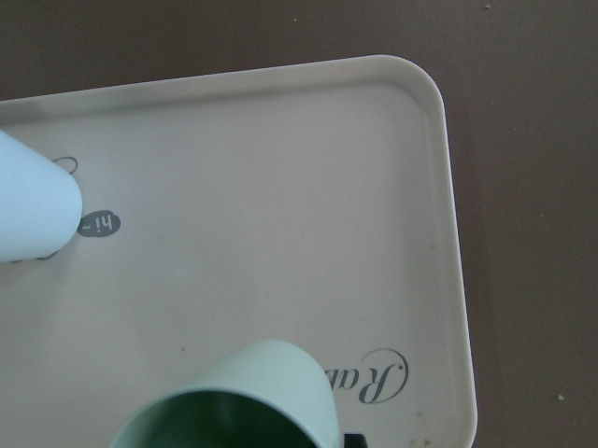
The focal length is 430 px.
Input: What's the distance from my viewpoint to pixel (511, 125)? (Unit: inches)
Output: Its depth is about 9.3 in.
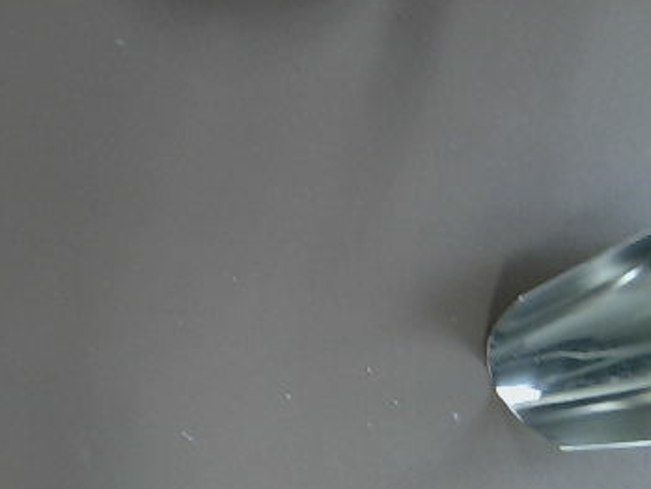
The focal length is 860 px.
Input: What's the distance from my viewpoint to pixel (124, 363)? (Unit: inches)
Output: Its depth is about 14.3 in.
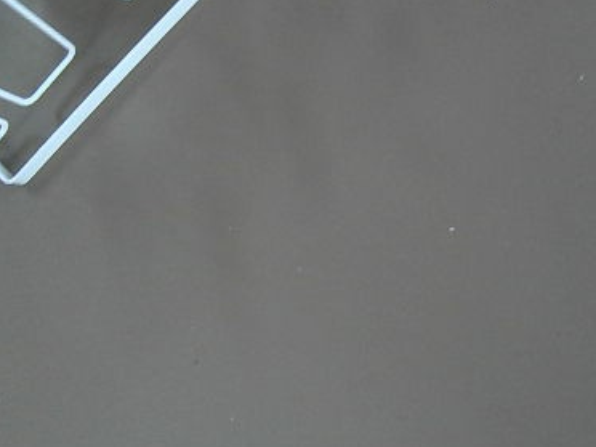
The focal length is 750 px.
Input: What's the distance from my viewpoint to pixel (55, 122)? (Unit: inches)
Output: Its depth is about 17.6 in.
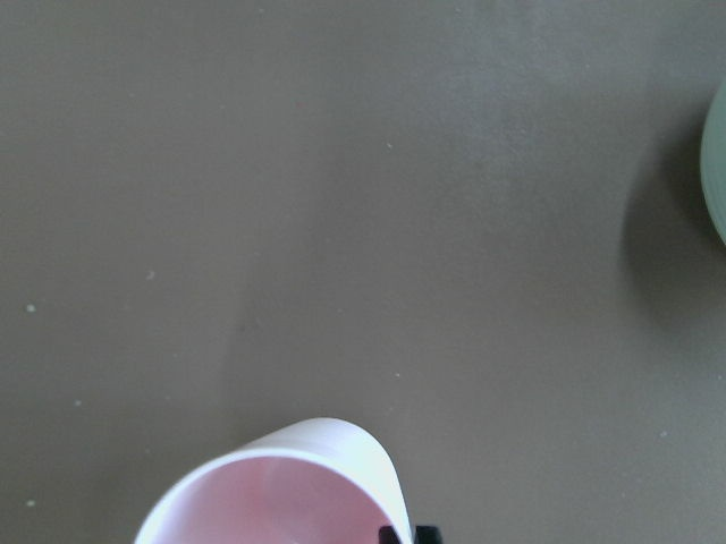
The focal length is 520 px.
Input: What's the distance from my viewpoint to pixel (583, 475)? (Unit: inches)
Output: Its depth is about 8.7 in.
